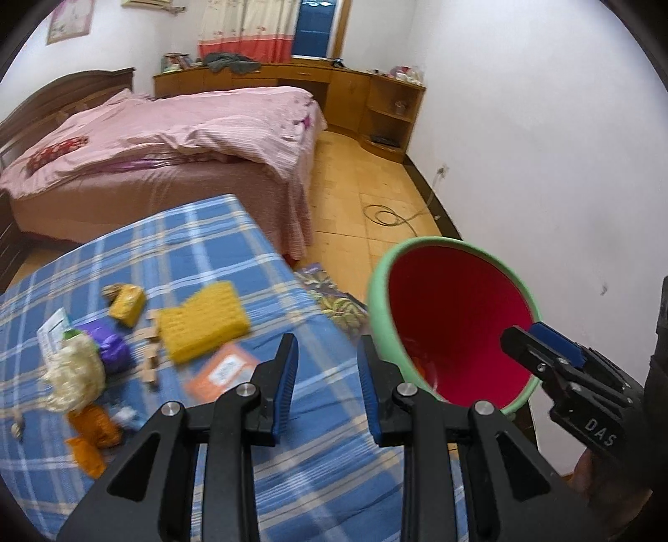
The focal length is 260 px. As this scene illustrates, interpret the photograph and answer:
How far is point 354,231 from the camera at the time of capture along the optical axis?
132.0 centimetres

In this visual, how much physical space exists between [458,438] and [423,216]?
5.476 ft

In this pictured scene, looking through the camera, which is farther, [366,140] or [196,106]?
[366,140]

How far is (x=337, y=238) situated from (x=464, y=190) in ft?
2.498

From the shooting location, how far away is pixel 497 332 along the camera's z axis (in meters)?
0.327

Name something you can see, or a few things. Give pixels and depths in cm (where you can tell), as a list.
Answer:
- orange wrapper (90, 434)
- red bin (455, 329): 40.8 cm
- yellow crumpled packet (127, 304): 19.2 cm
- purple wrapper (113, 346)
- orange card (223, 371)
- blue plaid cloth (201, 250): 27.9 cm

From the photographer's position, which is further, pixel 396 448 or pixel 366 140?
pixel 366 140

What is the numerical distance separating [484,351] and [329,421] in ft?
1.002

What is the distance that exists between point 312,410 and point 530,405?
0.905m

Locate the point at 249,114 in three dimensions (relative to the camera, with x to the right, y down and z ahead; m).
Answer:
(-0.341, -0.676, 0.882)

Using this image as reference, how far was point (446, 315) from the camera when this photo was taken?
1.332 ft

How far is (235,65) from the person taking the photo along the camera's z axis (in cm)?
203.2

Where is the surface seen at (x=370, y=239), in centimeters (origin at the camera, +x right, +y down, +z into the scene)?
(20.1, -18.8, 129.6)

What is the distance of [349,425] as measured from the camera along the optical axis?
172 millimetres

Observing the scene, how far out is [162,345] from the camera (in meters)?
0.189

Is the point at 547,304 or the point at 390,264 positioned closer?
the point at 390,264

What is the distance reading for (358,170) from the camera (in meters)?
1.918

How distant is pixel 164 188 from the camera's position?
0.668 meters
